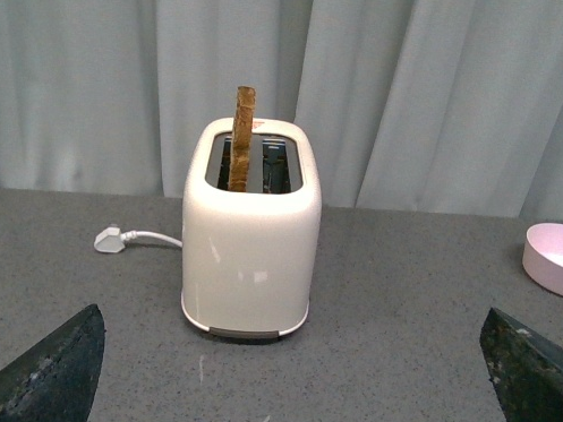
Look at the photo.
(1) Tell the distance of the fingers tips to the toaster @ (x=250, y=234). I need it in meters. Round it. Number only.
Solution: 0.29
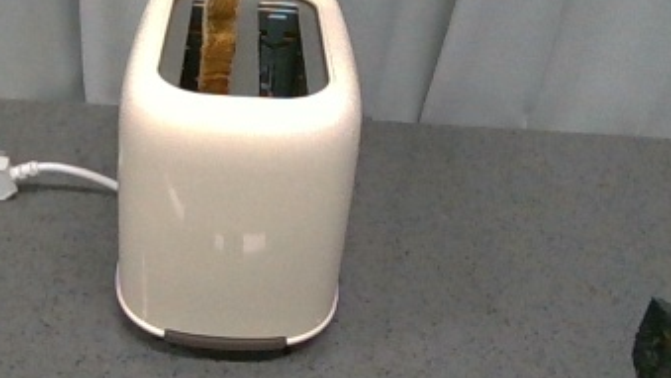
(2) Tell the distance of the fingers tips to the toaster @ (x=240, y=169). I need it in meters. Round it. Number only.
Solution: 0.29
